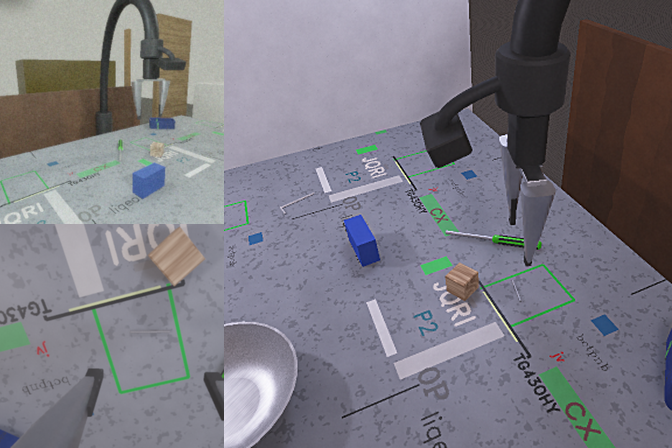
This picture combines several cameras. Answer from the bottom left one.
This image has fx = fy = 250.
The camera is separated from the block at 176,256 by 19.6 cm.
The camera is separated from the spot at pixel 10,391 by 29.1 cm.
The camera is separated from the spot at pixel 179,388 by 26.8 cm.
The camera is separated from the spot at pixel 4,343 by 27.2 cm.
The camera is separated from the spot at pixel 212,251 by 22.1 cm.
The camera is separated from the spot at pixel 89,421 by 29.4 cm.
